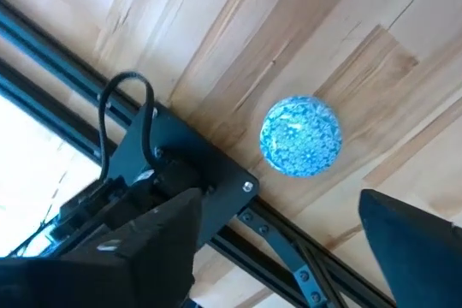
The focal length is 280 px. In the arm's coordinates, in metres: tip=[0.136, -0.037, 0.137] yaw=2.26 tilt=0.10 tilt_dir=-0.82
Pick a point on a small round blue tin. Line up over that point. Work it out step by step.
Small round blue tin: at (300, 136)
Going straight down, the gripper lands at: (282, 131)
Offset right in the image: about 0.013 m
Offset up in the image: about -0.003 m
Image right, in the arm's axes = (cos(yaw), sin(yaw)) = (cos(2.26), sin(2.26)) = (-0.636, 0.772)
Image up, in the arm's axes = (-sin(yaw), cos(yaw)) = (-0.772, -0.636)
Move = offset right * image right + offset up * image up = 0.013 * (-0.636, 0.772) + (-0.003) * (-0.772, -0.636) = (-0.006, 0.012) m
Target = tip + move = (0.136, -0.037) + (-0.006, 0.012) = (0.130, -0.025) m
Length of the move = sqrt((-0.006)^2 + 0.012^2) = 0.013 m
Lined up to begin with (within 0.02 m)? 0.013 < 0.02, so yes
